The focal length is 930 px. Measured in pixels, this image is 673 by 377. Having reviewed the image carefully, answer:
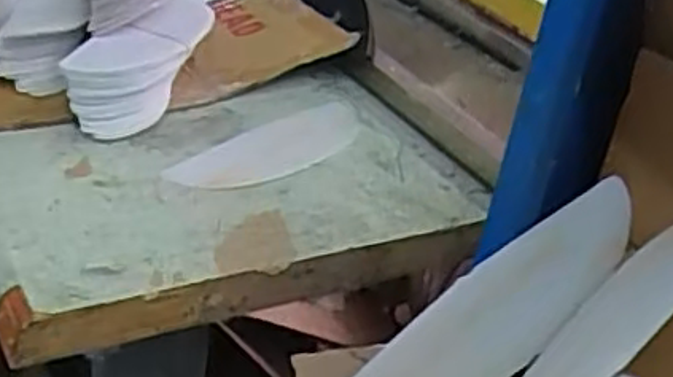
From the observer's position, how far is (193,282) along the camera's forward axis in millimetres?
631

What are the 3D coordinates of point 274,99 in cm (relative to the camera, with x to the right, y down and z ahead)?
(-5.8, -8.4, 87.1)

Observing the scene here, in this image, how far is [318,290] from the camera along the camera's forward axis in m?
0.693

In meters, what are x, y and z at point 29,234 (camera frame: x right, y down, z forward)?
(-0.213, 0.032, 0.638)

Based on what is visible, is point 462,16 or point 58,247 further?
point 462,16

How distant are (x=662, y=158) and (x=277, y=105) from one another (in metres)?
0.386

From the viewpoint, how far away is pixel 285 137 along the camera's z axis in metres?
0.813

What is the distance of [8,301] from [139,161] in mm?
198

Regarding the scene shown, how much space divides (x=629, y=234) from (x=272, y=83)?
15.80 inches

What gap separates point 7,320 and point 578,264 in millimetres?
368

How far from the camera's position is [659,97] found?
1.869ft

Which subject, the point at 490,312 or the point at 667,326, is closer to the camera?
the point at 667,326

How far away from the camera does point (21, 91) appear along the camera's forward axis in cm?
80.4

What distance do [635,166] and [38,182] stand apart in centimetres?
42.9

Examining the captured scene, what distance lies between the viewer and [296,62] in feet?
3.011

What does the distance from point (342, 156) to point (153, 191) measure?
172 millimetres

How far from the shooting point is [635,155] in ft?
1.951

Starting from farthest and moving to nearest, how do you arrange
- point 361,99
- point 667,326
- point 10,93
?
point 361,99, point 10,93, point 667,326

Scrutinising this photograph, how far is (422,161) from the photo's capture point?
81.7 centimetres

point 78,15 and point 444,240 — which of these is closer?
point 444,240

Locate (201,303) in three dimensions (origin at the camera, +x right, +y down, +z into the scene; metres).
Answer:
(-0.093, 0.078, 0.636)

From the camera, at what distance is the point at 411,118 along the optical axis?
867 millimetres

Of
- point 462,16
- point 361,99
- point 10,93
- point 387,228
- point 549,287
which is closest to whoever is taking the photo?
point 549,287
